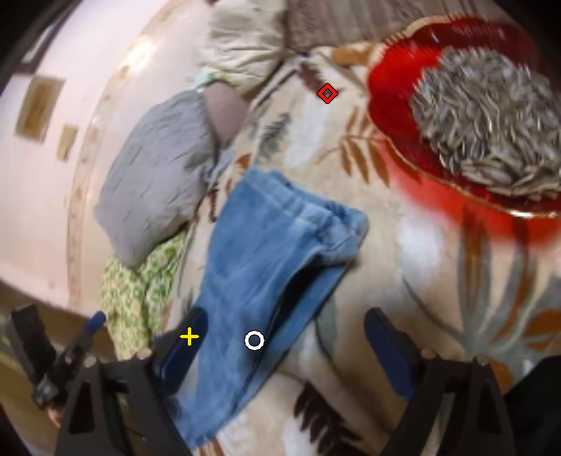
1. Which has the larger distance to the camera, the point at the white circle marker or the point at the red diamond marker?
The point at the red diamond marker is the farther one.
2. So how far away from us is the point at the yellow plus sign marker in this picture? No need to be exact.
9 cm from the camera.
